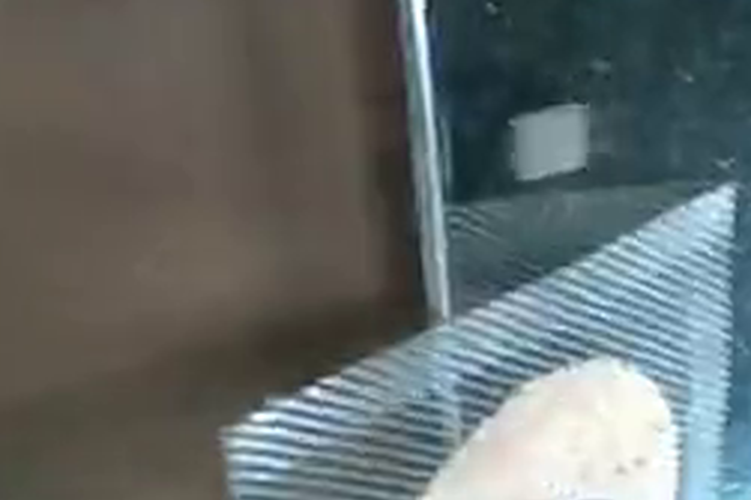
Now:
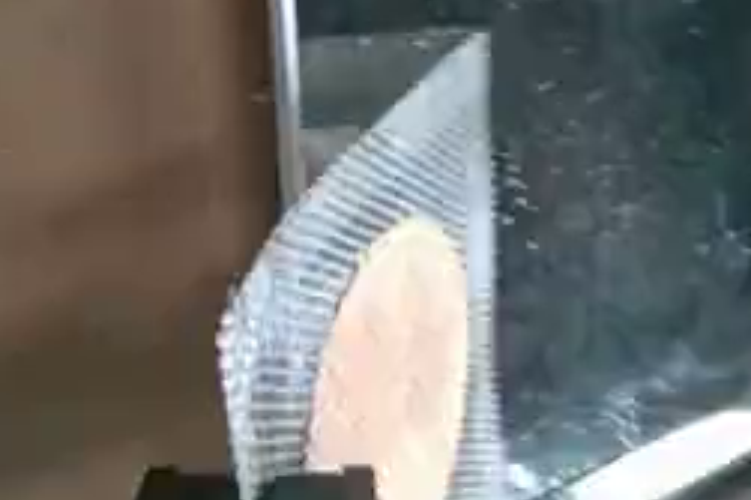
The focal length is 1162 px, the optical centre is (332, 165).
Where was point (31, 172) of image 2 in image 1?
[176, 266]
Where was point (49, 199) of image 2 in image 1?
[194, 292]
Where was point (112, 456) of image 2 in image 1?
out of view
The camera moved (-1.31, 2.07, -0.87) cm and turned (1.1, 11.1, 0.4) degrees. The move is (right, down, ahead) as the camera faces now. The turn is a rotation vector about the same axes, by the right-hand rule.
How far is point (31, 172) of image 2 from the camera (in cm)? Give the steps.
Match in image 1: (176, 266)
Lens distortion: small
With the camera's turn undone = (176, 266) rotated by (-1.1, -11.1, -0.4) degrees = (-62, 296)
Shift in y = 296 − 172 = 124 px
Pixels from centre = 296 − 165 = 131 px
Depth = (focal length × move down − pixels from centre × move ahead) / shift = (1162 × 2.07 − 131 × (-0.87)) / 124 = (2405.34 − (-113.97)) / 124 = 2519.31 / 124 = 20.3 cm
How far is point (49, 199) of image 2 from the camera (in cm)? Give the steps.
Match in image 1: (194, 292)
Lens distortion: small
With the camera's turn undone = (194, 292) rotated by (-1.1, -11.1, -0.4) degrees = (-42, 323)
Shift in y = 323 − 199 = 124 px
Pixels from centre = 323 − 165 = 158 px
Depth = (focal length × move down − pixels from centre × move ahead) / shift = (1162 × 2.07 − 158 × (-0.87)) / 124 = (2405.34 − (-137.46)) / 124 = 2542.8 / 124 = 20.5 cm
